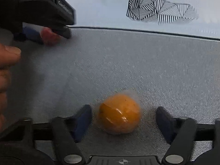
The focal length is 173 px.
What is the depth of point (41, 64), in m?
0.238
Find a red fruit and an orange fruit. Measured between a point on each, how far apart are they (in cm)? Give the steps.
Red fruit: at (49, 36), depth ~ 24.9 cm
Orange fruit: at (119, 113), depth ~ 14.9 cm
Difference across the image ~ 14.5 cm
Depth difference = 24.9 - 14.9 = 10.0 cm
Total distance = sqrt(difference across the image**2 + depth difference**2) = sqrt(14.5**2 + 10.0**2) = 17.6 cm
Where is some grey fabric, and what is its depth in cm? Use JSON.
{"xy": [194, 80], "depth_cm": 19.7}
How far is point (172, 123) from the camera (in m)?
0.095
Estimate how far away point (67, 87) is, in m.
0.207
